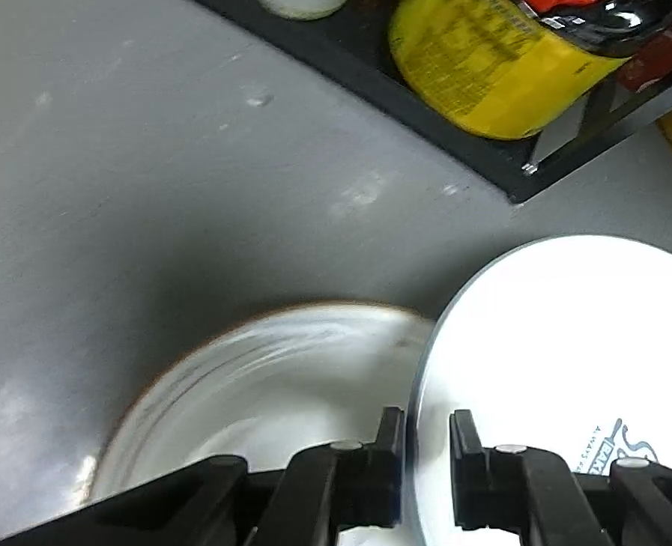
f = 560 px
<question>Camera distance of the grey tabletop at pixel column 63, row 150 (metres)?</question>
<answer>It's 0.216 metres away.</answer>
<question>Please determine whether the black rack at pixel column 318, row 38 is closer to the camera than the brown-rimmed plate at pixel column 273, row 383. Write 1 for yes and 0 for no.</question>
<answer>0</answer>
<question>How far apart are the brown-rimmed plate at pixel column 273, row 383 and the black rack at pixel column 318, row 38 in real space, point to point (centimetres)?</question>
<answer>They're about 15.2 centimetres apart.</answer>
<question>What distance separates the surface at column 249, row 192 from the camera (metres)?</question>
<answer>About 0.236 metres.</answer>
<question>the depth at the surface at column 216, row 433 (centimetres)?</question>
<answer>19.0 centimetres or so.</answer>
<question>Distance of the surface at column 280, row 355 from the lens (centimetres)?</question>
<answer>19.7 centimetres.</answer>
